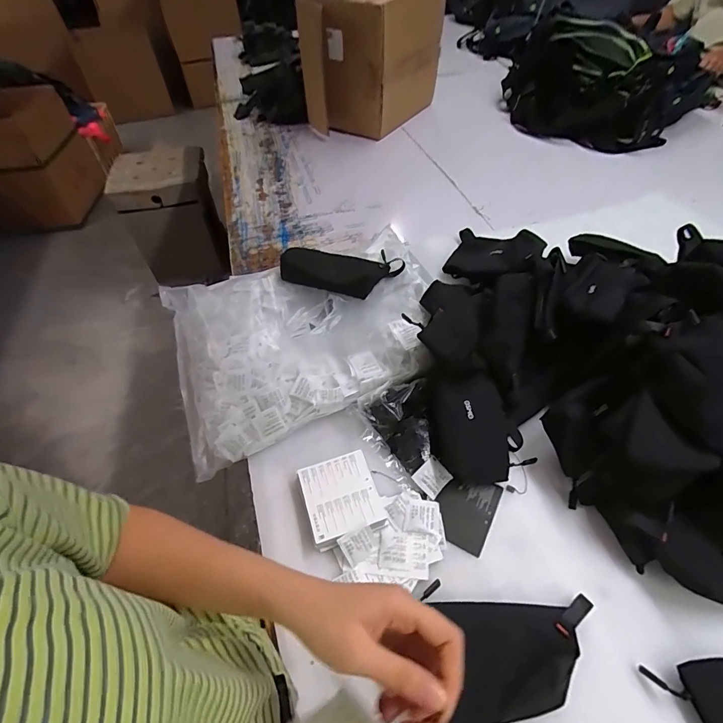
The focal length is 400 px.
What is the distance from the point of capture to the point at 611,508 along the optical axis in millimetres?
475

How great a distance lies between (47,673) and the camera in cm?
18.3

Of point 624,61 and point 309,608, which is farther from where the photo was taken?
point 624,61

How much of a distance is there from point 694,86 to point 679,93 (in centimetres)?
5.6

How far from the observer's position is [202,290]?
2.338ft

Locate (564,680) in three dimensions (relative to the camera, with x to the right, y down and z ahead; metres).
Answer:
(0.193, 0.305, 0.378)

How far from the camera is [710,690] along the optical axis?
1.243ft

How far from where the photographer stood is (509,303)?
597mm

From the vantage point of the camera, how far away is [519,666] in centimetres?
38.9

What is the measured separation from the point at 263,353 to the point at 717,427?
1.866 ft

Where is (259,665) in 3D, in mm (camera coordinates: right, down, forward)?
(-85, 252, 329)

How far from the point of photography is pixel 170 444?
140.1 cm

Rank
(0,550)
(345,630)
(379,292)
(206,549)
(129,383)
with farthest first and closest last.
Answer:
(129,383) > (379,292) > (206,549) > (345,630) > (0,550)

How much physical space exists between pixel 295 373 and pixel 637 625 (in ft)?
1.630

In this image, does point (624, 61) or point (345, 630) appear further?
point (624, 61)

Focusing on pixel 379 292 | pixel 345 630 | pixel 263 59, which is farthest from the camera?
pixel 263 59

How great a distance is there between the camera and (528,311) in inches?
23.86

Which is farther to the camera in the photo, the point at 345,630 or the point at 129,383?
the point at 129,383

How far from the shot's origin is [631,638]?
16.43 inches

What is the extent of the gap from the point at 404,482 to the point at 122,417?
54.34 inches

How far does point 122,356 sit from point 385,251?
1517 mm

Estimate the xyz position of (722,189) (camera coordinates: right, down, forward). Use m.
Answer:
(1.206, -0.575, 1.325)

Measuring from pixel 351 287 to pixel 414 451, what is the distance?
0.301m
